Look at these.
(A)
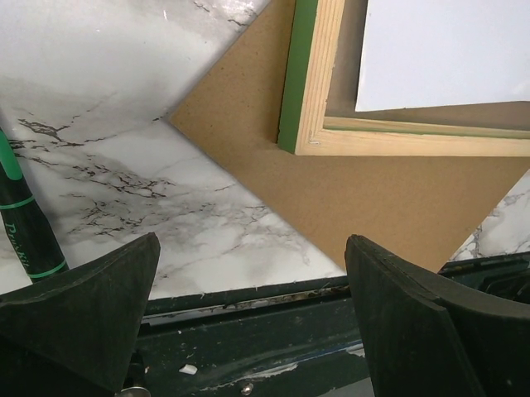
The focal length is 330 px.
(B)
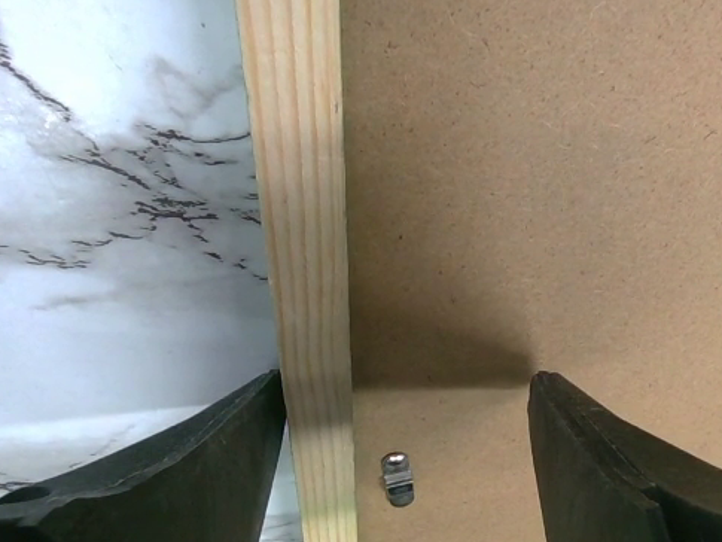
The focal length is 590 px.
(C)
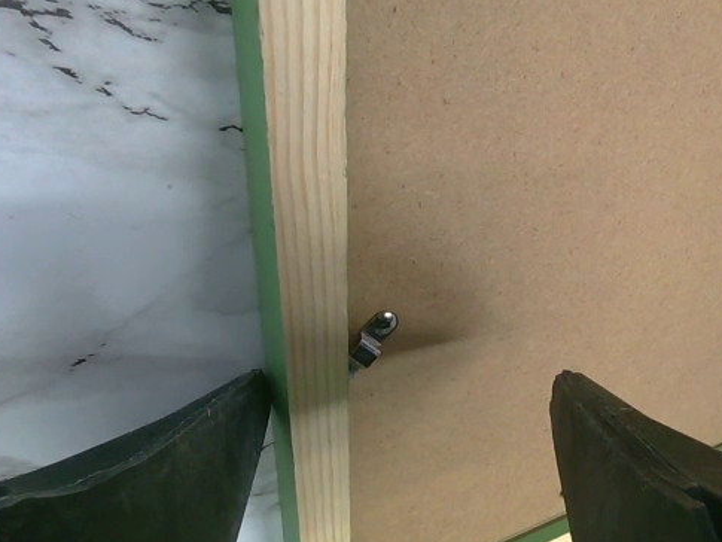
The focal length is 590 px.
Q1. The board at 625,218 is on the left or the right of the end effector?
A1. Right.

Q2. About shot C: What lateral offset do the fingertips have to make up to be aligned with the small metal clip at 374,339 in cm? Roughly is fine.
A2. 1 cm to the left.

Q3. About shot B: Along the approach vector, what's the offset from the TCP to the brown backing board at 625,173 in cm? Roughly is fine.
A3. ~3 cm.

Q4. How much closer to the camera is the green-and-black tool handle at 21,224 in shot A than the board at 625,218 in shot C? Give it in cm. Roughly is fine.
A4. 4 cm.

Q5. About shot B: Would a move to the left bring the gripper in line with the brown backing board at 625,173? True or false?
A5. False.

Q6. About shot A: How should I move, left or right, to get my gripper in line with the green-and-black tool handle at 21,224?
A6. Left.

